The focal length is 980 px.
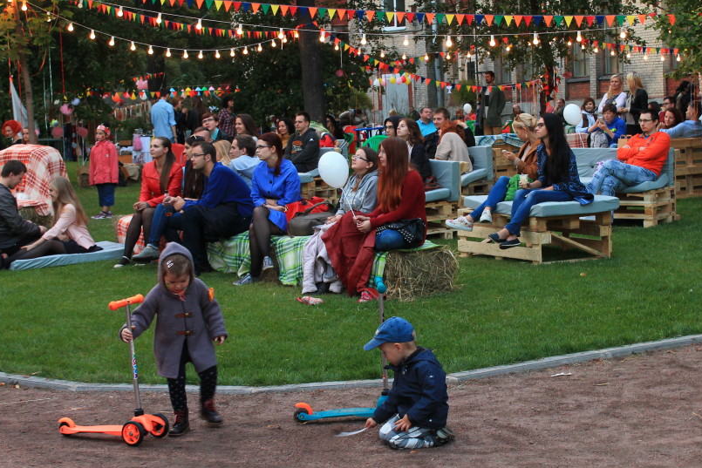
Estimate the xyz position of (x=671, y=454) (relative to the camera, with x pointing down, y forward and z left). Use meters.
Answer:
(1.15, 5.13, -1.68)

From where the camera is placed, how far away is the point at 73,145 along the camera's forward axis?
106 feet

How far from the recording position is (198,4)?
714 inches

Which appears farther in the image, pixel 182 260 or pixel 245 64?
pixel 245 64

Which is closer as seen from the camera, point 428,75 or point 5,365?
point 5,365

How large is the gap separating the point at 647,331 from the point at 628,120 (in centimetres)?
1211

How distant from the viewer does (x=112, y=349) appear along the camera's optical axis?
8.05 m

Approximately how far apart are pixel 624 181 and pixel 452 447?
27.2 feet

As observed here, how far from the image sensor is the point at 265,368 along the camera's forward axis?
7326mm

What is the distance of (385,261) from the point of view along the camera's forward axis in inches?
368

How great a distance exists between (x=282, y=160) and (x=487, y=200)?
2416 mm

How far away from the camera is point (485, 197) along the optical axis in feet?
38.5

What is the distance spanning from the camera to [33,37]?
1982cm

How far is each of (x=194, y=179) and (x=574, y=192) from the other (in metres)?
4.36

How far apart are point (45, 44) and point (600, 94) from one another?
18925mm

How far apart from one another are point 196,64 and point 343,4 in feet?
71.7

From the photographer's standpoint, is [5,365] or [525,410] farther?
[5,365]

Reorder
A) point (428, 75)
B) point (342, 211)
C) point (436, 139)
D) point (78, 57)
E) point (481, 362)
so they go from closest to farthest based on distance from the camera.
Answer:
point (481, 362) < point (342, 211) < point (436, 139) < point (78, 57) < point (428, 75)

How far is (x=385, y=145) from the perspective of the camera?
9.28 m

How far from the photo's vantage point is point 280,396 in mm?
6716

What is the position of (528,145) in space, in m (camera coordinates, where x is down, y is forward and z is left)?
(-1.04, 11.50, -2.09)

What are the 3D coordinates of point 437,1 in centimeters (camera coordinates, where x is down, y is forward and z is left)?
(-652, 2733, -242)

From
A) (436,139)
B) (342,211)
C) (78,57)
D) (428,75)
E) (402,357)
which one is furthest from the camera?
(428,75)
